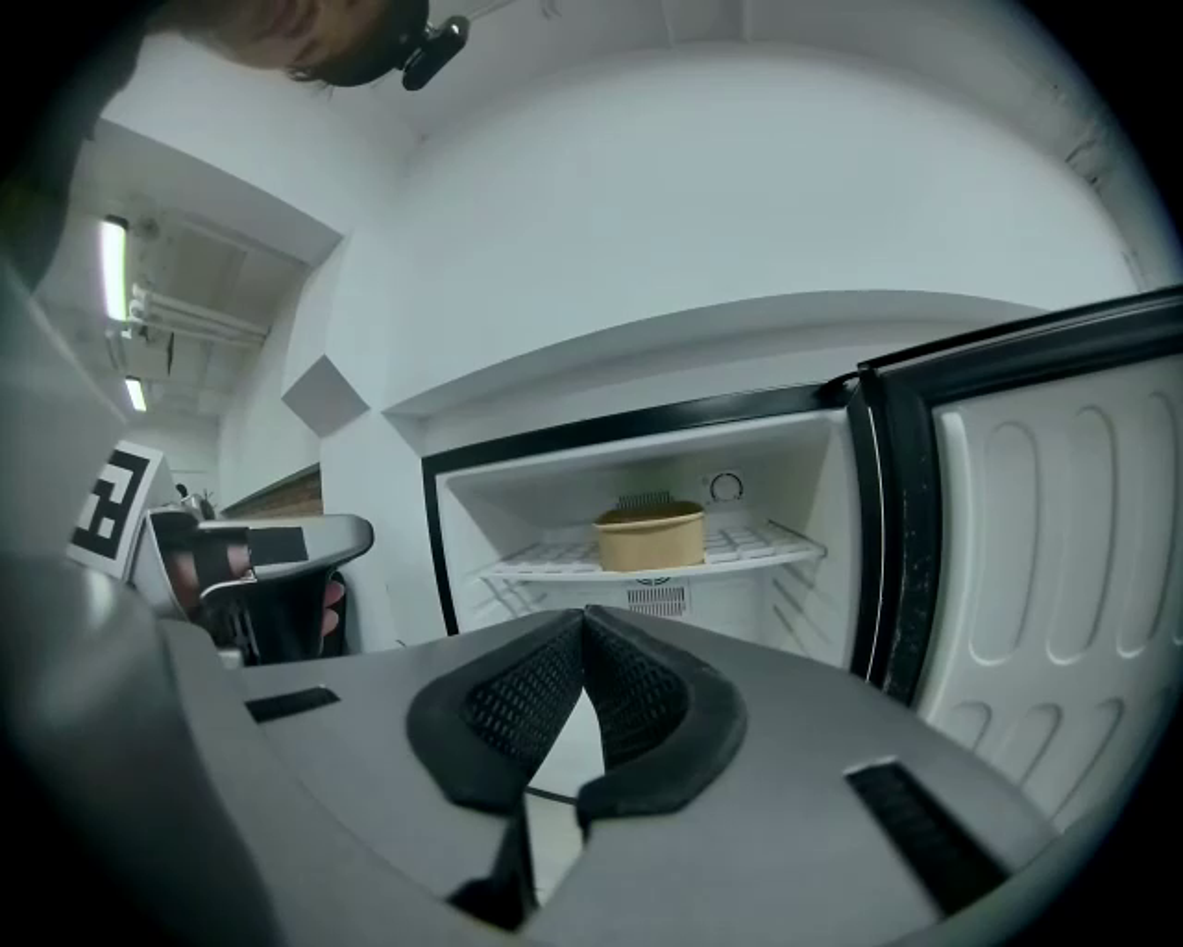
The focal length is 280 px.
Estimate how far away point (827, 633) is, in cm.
18.7
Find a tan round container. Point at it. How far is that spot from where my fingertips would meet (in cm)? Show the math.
Where the fingertips would meet: pixel (573, 601), depth ≈ 10.7 cm
Tan round container: pixel (647, 539), depth ≈ 24.2 cm
Forward = object depth − fingertip depth = 24.2 − 10.7 = 13.5 cm
Right of the fingertips ≈ 5.8 cm
Down from the fingertips ≈ 0.9 cm
Total distance = √(forward² + right² + down²) = √(13.5² + 5.8² + 0.9²) = 14.7 cm
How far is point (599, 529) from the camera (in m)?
0.27
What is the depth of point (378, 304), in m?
0.69
